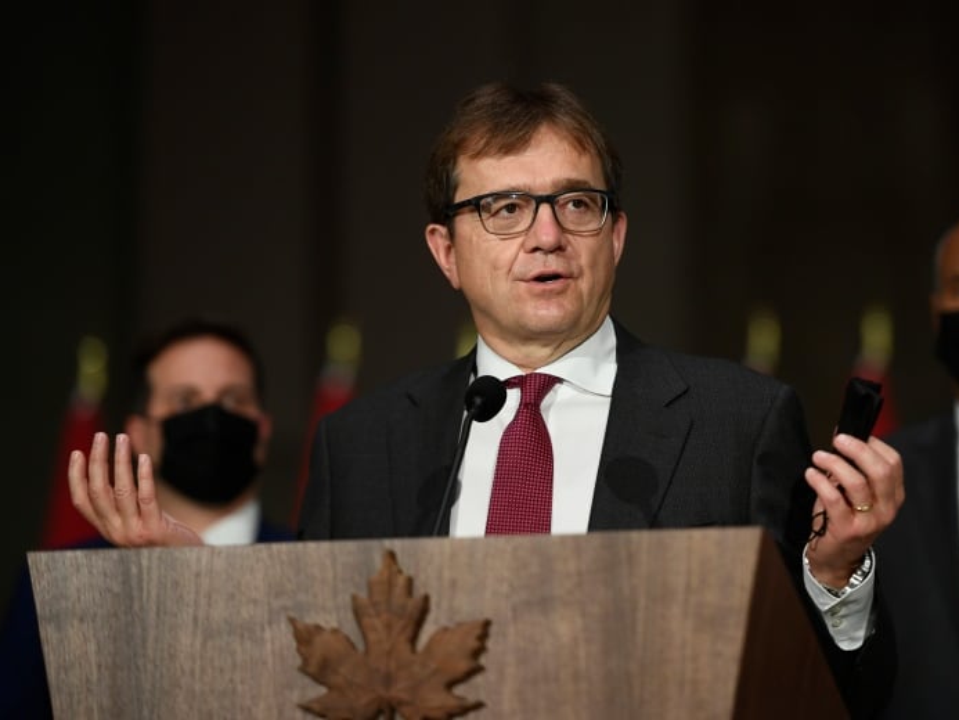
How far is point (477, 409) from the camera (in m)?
4.023
